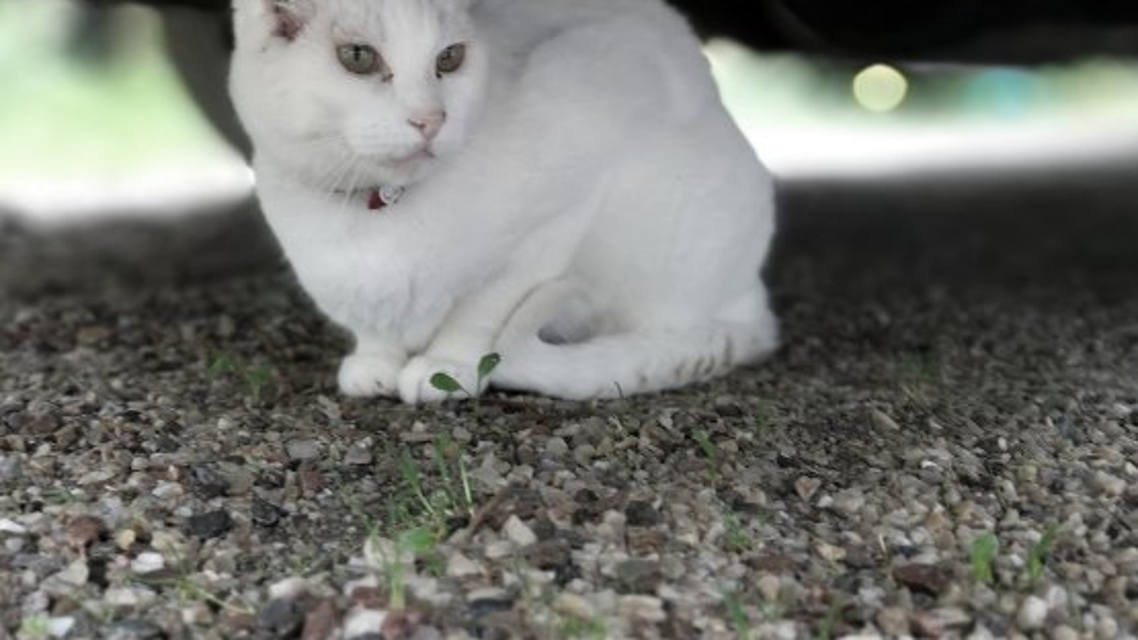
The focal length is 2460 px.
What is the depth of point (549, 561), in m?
0.994
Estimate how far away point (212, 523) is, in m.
1.021
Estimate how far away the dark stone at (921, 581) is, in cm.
99.3
